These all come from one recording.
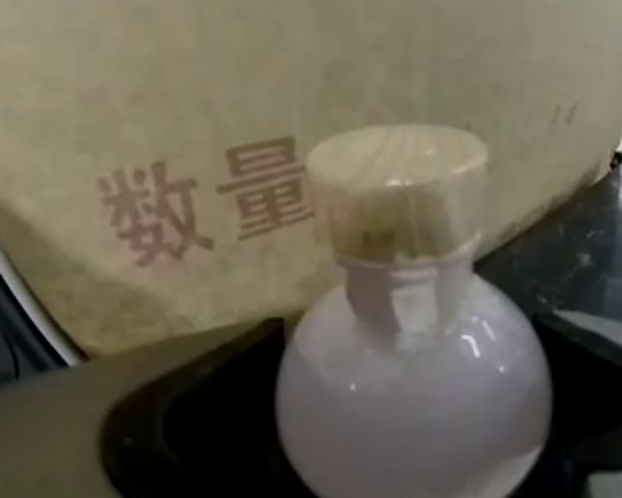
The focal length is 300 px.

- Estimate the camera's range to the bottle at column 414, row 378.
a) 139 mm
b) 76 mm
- b)
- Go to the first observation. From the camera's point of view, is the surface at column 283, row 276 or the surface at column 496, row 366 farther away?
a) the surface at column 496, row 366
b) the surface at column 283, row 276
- b)
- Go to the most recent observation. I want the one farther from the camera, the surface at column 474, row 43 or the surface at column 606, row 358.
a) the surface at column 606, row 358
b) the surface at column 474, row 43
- b)
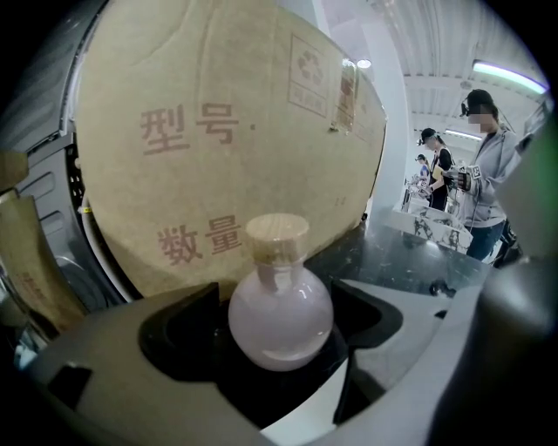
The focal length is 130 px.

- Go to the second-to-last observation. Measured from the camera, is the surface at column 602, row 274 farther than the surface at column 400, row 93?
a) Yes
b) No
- a)
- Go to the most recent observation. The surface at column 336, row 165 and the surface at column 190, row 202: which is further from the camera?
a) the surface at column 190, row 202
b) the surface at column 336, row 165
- b)
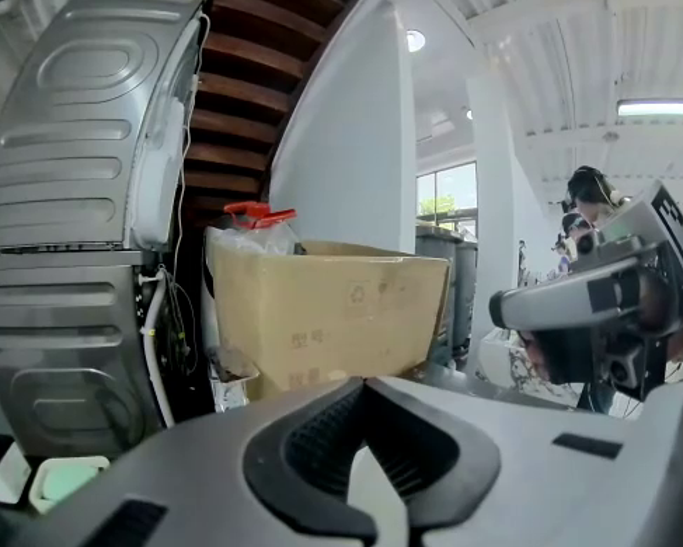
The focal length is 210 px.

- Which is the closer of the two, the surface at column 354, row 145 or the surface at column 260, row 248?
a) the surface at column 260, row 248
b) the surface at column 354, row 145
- a)
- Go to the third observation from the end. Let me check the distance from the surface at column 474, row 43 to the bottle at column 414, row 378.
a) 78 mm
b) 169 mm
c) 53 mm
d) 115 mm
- d)
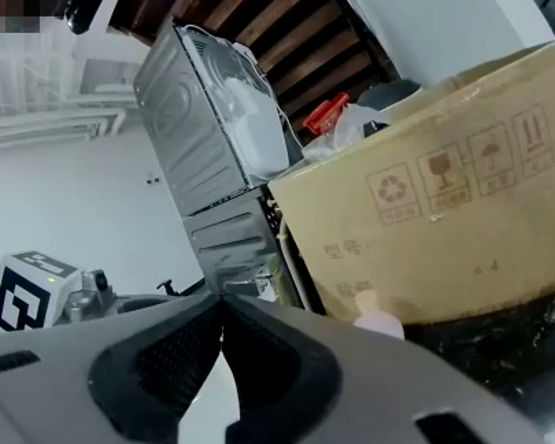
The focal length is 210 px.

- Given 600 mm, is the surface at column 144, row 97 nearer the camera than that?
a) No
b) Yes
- a)
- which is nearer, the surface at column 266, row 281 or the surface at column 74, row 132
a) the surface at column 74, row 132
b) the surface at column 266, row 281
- b)
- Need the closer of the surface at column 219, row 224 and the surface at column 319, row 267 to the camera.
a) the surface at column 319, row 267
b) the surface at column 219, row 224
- a)
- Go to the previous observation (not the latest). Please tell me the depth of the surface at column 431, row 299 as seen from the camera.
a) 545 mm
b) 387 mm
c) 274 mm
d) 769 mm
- a)
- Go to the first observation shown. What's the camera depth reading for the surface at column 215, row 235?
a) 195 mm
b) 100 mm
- b)
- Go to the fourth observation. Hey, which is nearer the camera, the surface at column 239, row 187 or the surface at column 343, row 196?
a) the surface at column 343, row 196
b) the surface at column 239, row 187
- a)
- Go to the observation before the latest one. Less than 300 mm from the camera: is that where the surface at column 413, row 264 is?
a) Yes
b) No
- b)
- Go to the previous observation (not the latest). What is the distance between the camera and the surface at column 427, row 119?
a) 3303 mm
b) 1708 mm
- a)
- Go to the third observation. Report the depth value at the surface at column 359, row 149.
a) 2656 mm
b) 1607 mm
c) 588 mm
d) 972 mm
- d)
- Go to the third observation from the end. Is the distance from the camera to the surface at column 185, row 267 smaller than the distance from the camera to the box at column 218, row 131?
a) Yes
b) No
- b)
